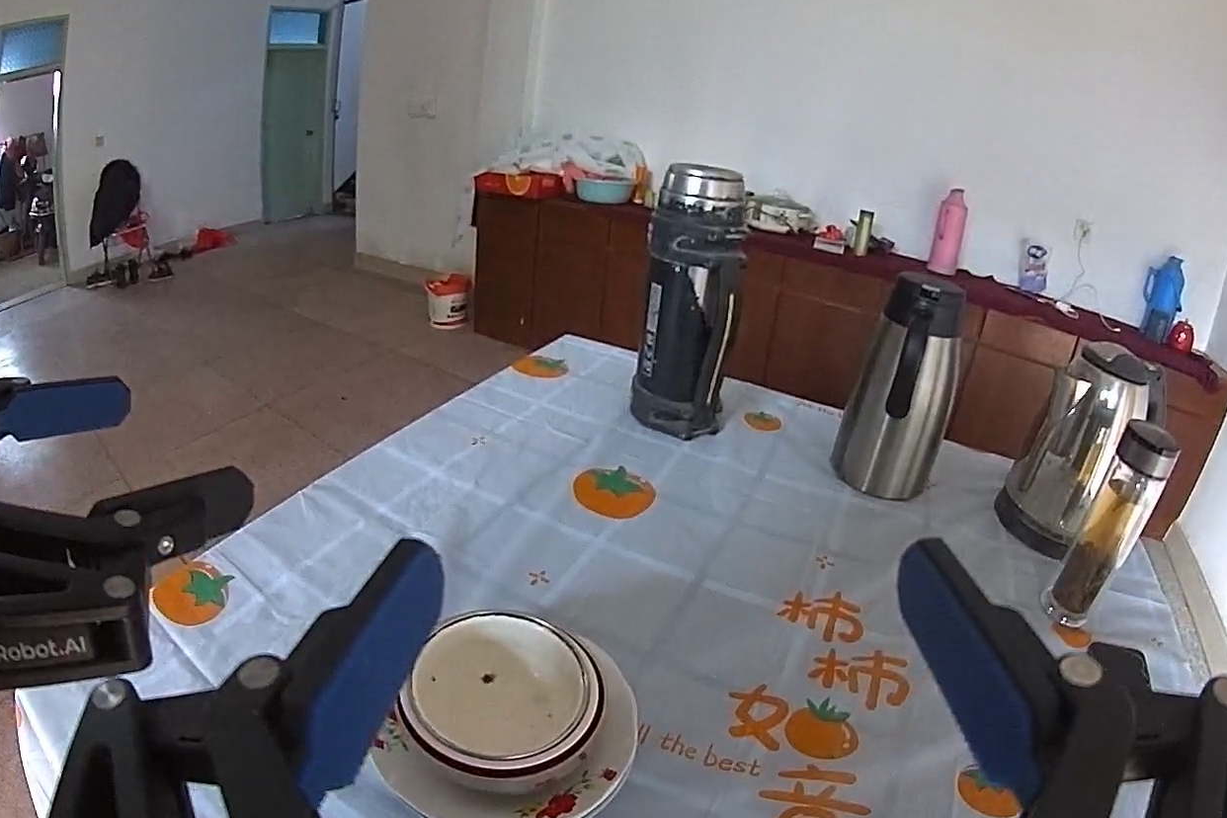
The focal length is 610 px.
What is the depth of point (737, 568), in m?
0.557
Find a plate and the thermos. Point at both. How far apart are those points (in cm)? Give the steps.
Plate: pixel (577, 796), depth ≈ 29.1 cm
Thermos: pixel (691, 305), depth ≈ 71.7 cm
Difference in the image plane ≈ 34.2 cm
Depth difference = 71.7 − 29.1 = 42.6 cm
Straight-line distance = √(difference in the image plane² + depth difference²) = √(34.2² + 42.6²) = 54.6 cm
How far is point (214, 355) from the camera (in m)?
2.538
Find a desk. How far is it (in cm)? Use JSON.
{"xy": [735, 525], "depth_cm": 62.2}
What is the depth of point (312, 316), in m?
3.134
